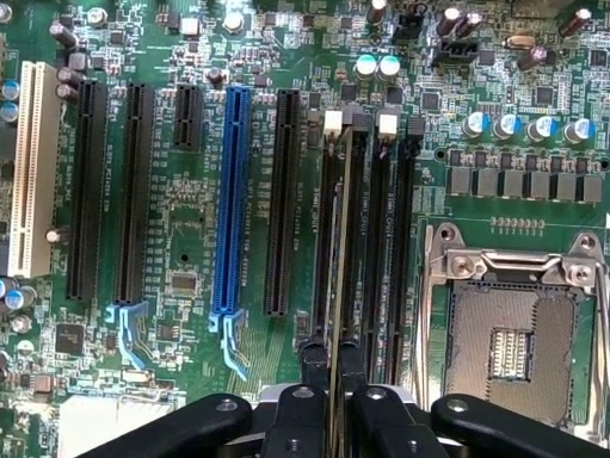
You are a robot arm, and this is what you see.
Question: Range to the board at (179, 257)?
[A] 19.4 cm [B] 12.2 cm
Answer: [A]

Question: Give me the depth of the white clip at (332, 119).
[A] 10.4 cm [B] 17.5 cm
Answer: [B]

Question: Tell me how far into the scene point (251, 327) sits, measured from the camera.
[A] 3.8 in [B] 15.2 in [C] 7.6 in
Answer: [C]

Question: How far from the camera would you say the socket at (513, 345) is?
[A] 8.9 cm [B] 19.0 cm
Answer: [B]

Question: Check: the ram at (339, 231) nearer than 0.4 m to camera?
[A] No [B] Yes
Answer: [B]

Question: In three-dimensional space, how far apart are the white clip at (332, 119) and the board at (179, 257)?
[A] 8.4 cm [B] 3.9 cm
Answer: [A]

